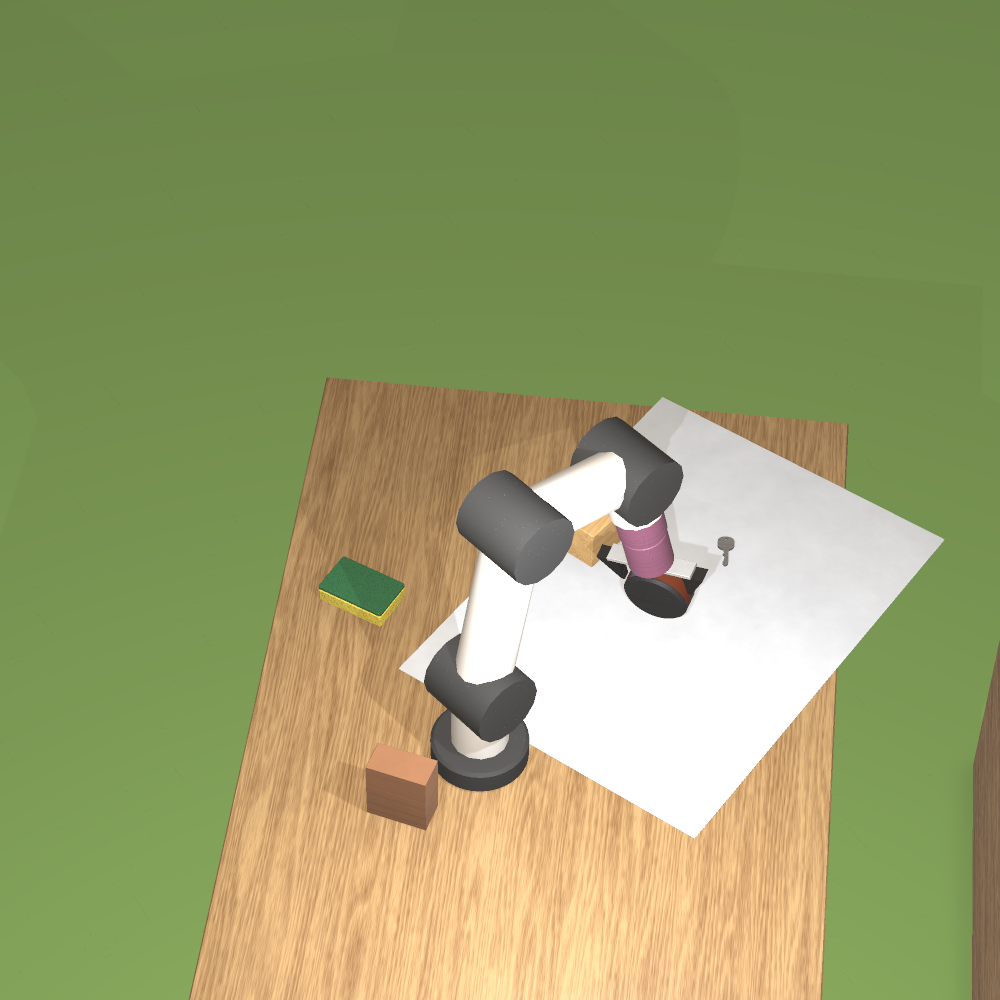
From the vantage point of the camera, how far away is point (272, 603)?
4692 millimetres

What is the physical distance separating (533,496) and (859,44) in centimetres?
265.1

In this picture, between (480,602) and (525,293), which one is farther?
(525,293)

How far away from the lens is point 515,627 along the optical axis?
3.368 meters

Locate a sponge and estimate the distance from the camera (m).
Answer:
(361,591), 3.705 m

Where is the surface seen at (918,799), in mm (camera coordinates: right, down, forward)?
(641, 458, 4437)

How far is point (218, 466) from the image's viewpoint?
192.86 inches

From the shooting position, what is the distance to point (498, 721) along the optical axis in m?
3.439

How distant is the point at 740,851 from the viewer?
3.466 metres

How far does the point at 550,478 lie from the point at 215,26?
8.543 ft

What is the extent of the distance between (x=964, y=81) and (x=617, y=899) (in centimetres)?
266.1

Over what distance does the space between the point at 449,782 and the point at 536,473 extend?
0.536 meters

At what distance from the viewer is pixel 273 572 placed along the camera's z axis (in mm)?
4737

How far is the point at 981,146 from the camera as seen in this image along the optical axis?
18.007ft

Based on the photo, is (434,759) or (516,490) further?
(434,759)

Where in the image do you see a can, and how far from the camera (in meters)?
(658, 595), 3.614 meters

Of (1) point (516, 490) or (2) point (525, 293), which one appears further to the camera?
(2) point (525, 293)

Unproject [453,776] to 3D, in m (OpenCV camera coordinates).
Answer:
(-0.056, 0.335, 3.510)

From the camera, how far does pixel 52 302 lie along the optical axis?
516.9cm
